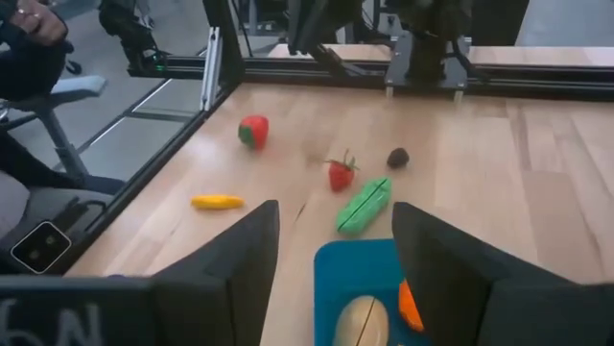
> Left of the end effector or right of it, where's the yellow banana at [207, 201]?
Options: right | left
left
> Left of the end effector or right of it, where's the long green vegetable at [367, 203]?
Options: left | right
right
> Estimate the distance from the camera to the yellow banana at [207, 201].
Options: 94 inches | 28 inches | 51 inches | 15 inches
15 inches
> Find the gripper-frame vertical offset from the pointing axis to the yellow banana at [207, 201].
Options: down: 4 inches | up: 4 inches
down: 4 inches
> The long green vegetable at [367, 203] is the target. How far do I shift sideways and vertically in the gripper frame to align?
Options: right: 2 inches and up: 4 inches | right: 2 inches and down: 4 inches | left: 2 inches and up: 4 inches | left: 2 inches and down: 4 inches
right: 2 inches and down: 4 inches
